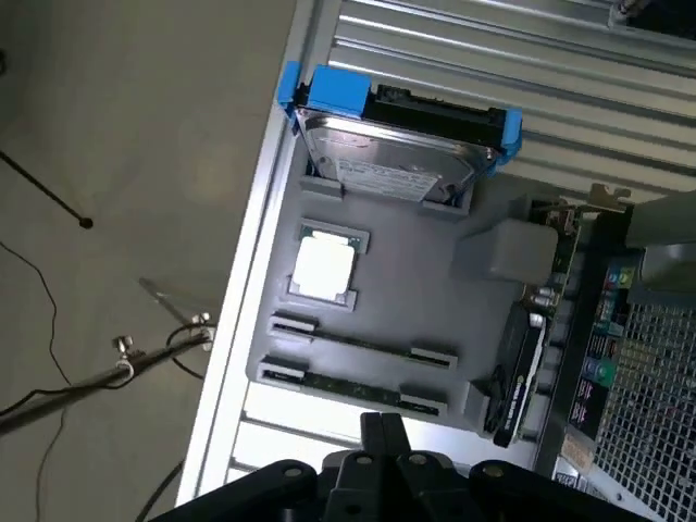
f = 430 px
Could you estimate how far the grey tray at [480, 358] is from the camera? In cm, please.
Roughly 34.0cm.
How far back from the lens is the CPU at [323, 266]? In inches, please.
Roughly 13.1in.
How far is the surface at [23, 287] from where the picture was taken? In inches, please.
Roughly 49.2in.
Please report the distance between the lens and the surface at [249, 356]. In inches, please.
Roughly 13.6in.
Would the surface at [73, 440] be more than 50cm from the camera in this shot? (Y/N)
Y.
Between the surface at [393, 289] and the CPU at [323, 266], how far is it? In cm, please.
Roughly 5.9cm.
